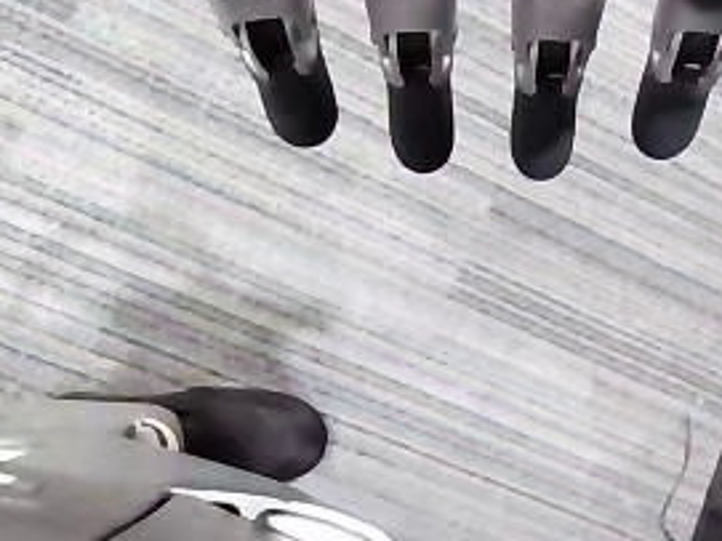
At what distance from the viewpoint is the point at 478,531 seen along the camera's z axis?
22.83 inches

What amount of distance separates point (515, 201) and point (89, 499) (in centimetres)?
48.2

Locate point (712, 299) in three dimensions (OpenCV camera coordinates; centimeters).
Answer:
(28.4, 2.2, 62.0)

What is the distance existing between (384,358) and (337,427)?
60 mm

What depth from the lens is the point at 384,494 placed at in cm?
58.0

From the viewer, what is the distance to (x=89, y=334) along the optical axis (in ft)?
1.93

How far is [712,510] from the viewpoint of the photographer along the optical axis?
593 millimetres

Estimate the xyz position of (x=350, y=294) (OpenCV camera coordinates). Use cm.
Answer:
(-0.5, 1.8, 59.8)

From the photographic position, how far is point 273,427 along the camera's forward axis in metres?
0.55

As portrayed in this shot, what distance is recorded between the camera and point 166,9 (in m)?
0.62

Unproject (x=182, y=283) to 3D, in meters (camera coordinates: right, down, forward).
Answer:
(-0.118, 0.011, 0.594)

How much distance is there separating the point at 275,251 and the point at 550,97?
0.45m

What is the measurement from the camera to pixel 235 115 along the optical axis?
611 mm

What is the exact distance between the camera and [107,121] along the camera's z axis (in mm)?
606

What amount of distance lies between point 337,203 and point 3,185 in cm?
21.4

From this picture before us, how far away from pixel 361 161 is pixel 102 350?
0.22 metres

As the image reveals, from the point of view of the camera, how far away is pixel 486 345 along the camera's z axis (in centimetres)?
60.0

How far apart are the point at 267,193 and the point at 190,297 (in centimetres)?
9.0
